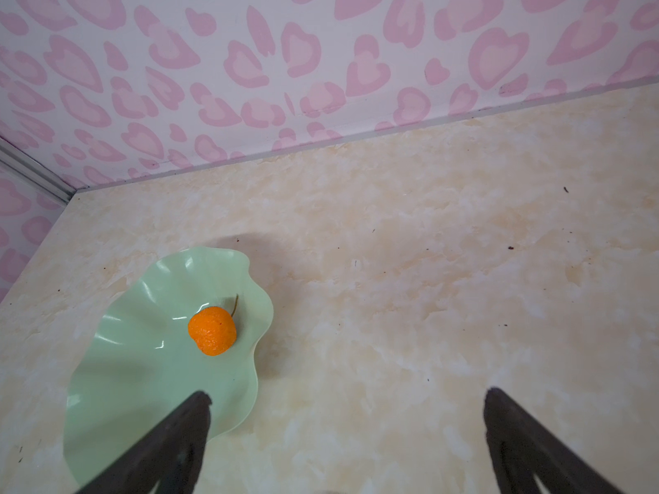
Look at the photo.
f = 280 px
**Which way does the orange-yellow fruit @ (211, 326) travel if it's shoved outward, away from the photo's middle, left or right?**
left

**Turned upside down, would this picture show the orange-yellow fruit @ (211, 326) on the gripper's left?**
no

